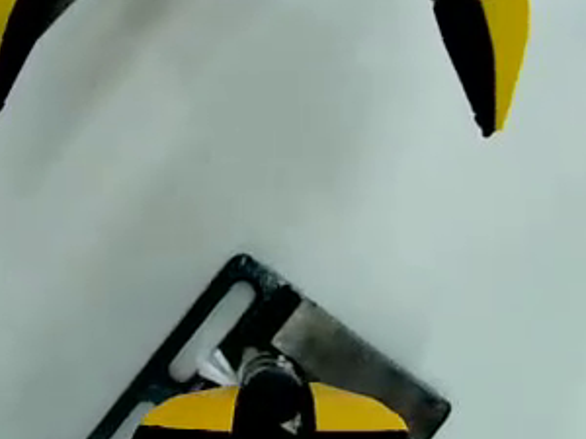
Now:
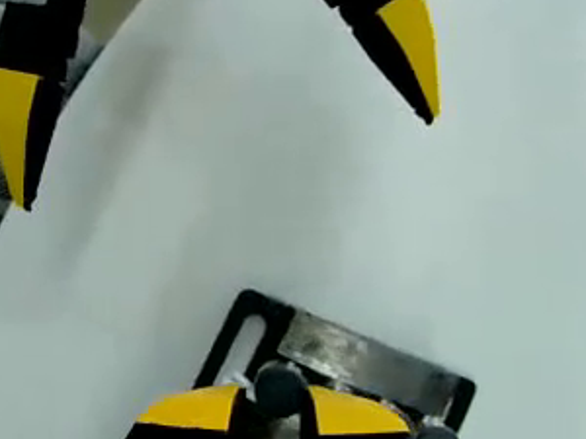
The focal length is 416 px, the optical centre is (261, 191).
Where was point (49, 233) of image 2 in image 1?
[23, 139]
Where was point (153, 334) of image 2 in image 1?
[124, 280]
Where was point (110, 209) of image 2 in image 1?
[104, 126]
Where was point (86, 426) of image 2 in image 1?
[30, 365]
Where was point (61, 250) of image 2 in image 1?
[38, 161]
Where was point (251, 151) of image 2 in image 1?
[279, 98]
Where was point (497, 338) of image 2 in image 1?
[478, 364]
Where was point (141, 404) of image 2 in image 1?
[95, 354]
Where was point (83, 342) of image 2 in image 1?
[42, 271]
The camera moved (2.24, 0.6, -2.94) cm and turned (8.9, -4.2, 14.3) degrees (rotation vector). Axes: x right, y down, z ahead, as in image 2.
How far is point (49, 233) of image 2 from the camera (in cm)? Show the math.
Same point in image 1: (23, 139)
Lens distortion: too large to triangulate
Estimated depth ≈ 22.8 cm
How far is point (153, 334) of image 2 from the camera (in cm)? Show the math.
Same point in image 1: (124, 280)
Lens distortion: too large to triangulate
Estimated depth ≈ 20.7 cm
